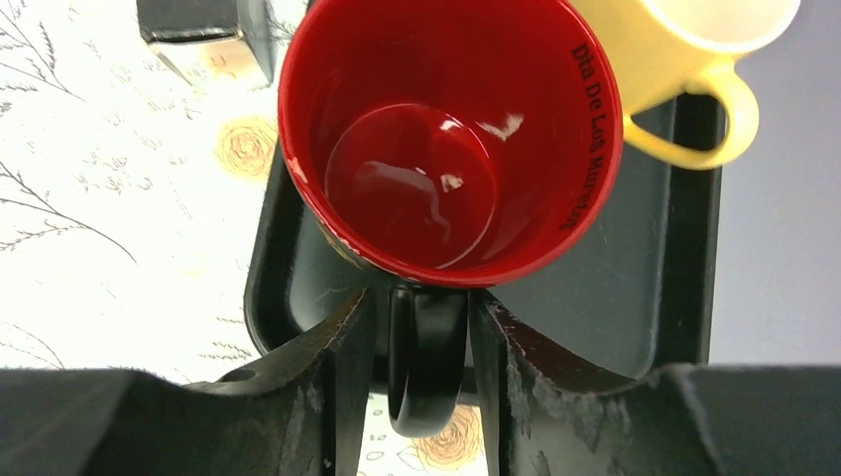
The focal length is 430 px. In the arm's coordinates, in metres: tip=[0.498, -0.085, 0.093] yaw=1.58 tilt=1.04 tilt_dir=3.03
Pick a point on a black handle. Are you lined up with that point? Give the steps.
Black handle: at (426, 367)
Where the gripper would land if it went straight down: (422, 295)
Gap right in the picture ~ -0.002 m
Gap up in the picture ~ -0.022 m
Picture right, in the arm's axes = (cos(yaw), sin(yaw)) = (cos(1.58), sin(1.58)) = (-0.009, 1.000)
Picture up, in the arm's axes = (-sin(yaw), cos(yaw)) = (-1.000, -0.009)
Move = gap right * picture right + gap up * picture up = -0.002 * (-0.009, 1.000) + (-0.022) * (-1.000, -0.009) = (0.022, -0.002) m
Target = tip + move = (0.498, -0.085) + (0.022, -0.002) = (0.520, -0.087) m
Length of the move = sqrt(0.022**2 + (-0.002)**2) = 0.022 m
Lined up (within 0.02 m)? 0.022 >= 0.02, so no
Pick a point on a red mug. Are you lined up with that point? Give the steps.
Red mug: at (445, 149)
Where the gripper would land if it went straight down: (422, 295)
Gap right in the picture ~ 0.011 m
Gap up in the picture ~ 0.058 m
Picture right, in the arm's axes = (cos(yaw), sin(yaw)) = (cos(1.58), sin(1.58)) = (-0.009, 1.000)
Picture up, in the arm's axes = (-sin(yaw), cos(yaw)) = (-1.000, -0.009)
Move = gap right * picture right + gap up * picture up = 0.011 * (-0.009, 1.000) + 0.058 * (-1.000, -0.009) = (-0.058, 0.010) m
Target = tip + move = (0.498, -0.085) + (-0.058, 0.010) = (0.440, -0.075) m
Length of the move = sqrt((-0.058)**2 + 0.010**2) = 0.059 m
Lined up (within 0.02 m)? 0.059 >= 0.02, so no
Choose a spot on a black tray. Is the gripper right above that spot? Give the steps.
Black tray: at (616, 287)
Where the gripper would land if it went straight down: (422, 295)
Gap right in the picture ~ 0.131 m
Gap up in the picture ~ 0.009 m
Picture right, in the arm's axes = (cos(yaw), sin(yaw)) = (cos(1.58), sin(1.58)) = (-0.009, 1.000)
Picture up, in the arm's axes = (-sin(yaw), cos(yaw)) = (-1.000, -0.009)
Move = gap right * picture right + gap up * picture up = 0.131 * (-0.009, 1.000) + 0.009 * (-1.000, -0.009) = (-0.010, 0.131) m
Target = tip + move = (0.498, -0.085) + (-0.010, 0.131) = (0.488, 0.046) m
Length of the move = sqrt((-0.010)**2 + 0.131**2) = 0.131 m
Lined up (within 0.02 m)? 0.131 >= 0.02, so no
